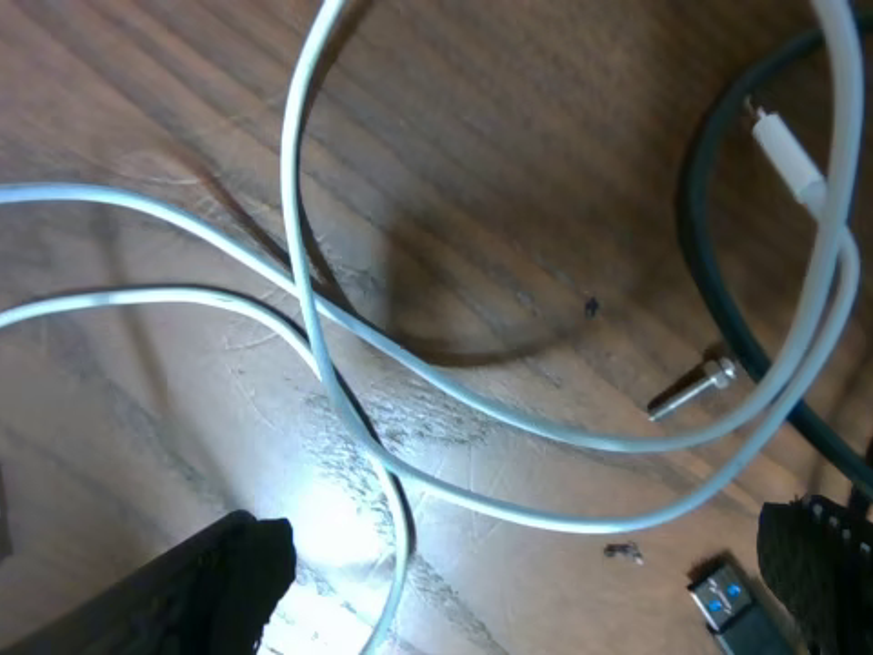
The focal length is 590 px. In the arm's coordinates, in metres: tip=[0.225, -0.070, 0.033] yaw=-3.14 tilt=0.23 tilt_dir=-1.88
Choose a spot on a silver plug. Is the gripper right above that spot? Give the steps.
Silver plug: at (717, 373)
Where the gripper would land: (503, 427)
Error right in the image ≈ 0.049 m
Error up in the image ≈ 0.013 m
Image right, in the arm's axes = (cos(yaw), sin(yaw)) = (cos(-3.14), sin(-3.14)) = (-1.000, -0.002)
Image up, in the arm's axes = (-sin(yaw), cos(yaw)) = (0.002, -1.000)
Move = error right × image right + error up × image up = 0.049 × (-1.000, -0.002) + 0.013 × (0.002, -1.000) = (-0.049, -0.013) m
Goal = tip + move = (0.225, -0.070) + (-0.049, -0.013) = (0.176, -0.083) m
Distance to move = √((-0.049)² + (-0.013)²) = 0.051 m
Lined up (within 0.02 m)? 0.051 ≥ 0.02, so no
